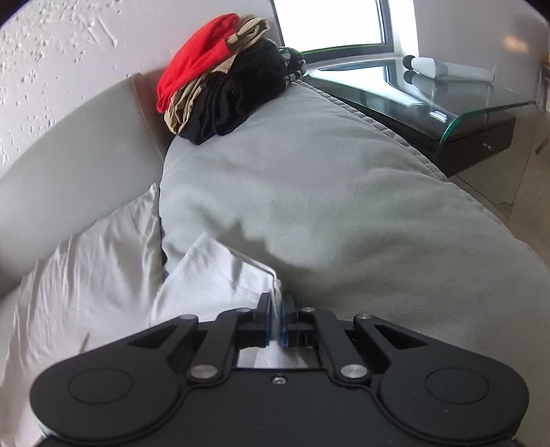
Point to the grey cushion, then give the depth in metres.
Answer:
(343,192), 0.181 metres

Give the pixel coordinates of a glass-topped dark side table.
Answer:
(463, 110)

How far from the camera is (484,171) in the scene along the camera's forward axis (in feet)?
2.257

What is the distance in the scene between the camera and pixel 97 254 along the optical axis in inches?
13.43

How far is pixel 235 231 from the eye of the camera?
0.671 feet

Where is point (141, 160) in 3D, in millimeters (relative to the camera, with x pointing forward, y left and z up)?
(425, 269, 151)

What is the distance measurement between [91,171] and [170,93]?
0.773 ft

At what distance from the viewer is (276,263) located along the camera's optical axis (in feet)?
0.552

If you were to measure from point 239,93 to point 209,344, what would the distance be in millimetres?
317

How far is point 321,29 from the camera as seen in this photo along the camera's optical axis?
0.616 metres

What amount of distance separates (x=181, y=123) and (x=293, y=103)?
180 mm

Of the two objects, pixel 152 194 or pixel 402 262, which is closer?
pixel 402 262

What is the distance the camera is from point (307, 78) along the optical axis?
0.616 m

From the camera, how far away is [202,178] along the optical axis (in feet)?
0.912

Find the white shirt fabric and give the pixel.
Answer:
(213, 279)

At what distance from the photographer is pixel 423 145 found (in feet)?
1.168

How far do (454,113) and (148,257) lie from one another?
0.511 metres

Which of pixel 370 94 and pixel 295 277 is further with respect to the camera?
pixel 370 94

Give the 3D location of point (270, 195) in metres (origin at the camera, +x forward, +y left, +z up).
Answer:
(0.208, 0.008, 0.036)
